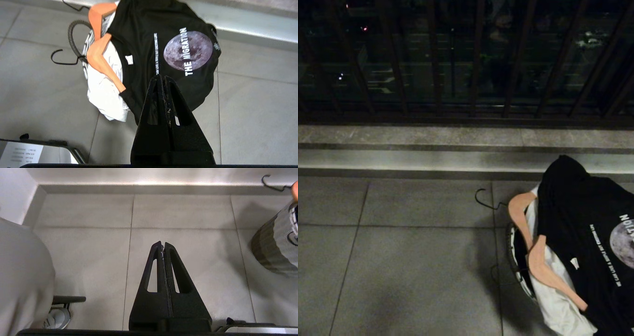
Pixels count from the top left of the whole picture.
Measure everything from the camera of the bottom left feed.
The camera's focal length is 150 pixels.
1. The caster wheel at pixel 58,317 vs point 13,243, which is nearer the lens?
point 13,243
2. Point 70,198 vs point 261,230, which is nearer the lens?
point 261,230
3. Point 49,269 vs point 94,184, which is nearer the lens?
point 49,269
4. The caster wheel at pixel 58,317 and point 168,228: distance?
66.2 centimetres
5. How far into the scene is point 272,288, counting from the camera?
73.3 centimetres
6. I need to know if point 168,228 is closer than 40 centimetres to the camera.
no
